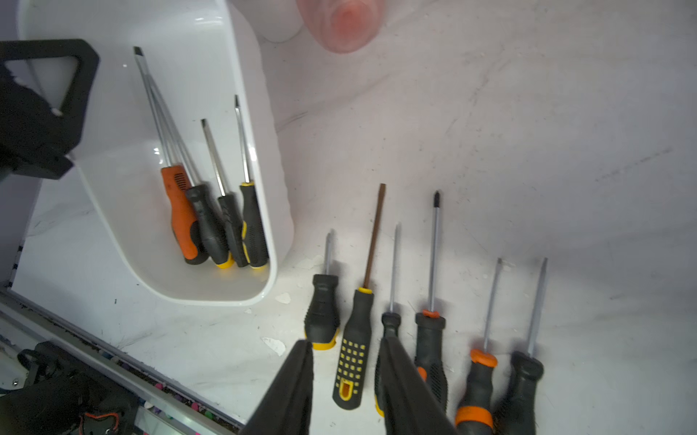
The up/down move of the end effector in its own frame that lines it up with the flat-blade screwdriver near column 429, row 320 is 76 millimeters down.
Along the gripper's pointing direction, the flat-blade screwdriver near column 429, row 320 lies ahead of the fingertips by 82 millimeters.
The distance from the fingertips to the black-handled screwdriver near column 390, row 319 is 131 millimeters.
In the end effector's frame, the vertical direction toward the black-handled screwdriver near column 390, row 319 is down.
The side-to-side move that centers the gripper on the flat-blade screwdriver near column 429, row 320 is 69 millimeters to the right.
